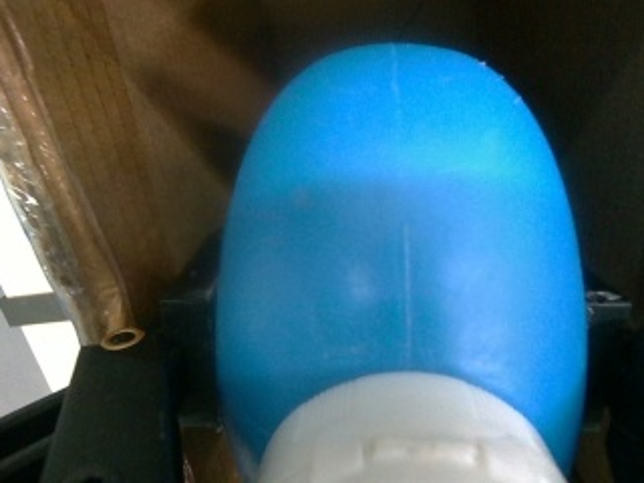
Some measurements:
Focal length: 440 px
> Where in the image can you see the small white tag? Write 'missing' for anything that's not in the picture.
missing
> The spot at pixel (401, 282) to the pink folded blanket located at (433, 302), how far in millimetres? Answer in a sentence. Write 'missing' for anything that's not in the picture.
missing
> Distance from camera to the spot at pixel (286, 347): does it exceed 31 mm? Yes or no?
Yes.
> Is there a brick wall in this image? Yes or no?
No.
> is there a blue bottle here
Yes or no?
Yes.
